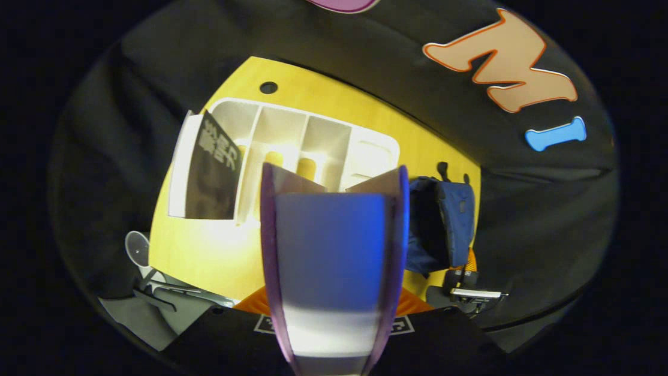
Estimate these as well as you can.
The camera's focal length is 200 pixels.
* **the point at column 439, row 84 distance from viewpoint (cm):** 33.5
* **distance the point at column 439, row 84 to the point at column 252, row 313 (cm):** 51.9
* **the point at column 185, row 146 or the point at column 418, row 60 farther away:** point at column 418, row 60
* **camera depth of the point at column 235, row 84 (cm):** 43.2
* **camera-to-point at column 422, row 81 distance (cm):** 35.2
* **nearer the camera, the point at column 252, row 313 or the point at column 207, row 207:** point at column 252, row 313
